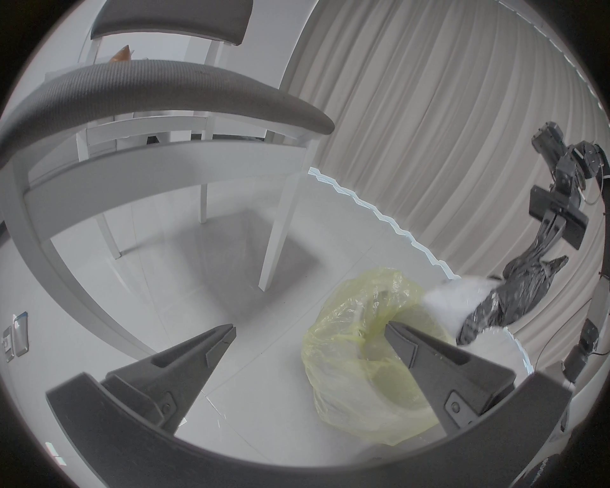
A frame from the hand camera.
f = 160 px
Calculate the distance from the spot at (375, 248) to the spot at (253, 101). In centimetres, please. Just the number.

90.3

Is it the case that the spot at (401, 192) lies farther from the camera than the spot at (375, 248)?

Yes

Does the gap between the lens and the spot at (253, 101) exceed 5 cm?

Yes

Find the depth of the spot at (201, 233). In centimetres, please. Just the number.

54.3

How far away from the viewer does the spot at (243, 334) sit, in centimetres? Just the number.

36.2

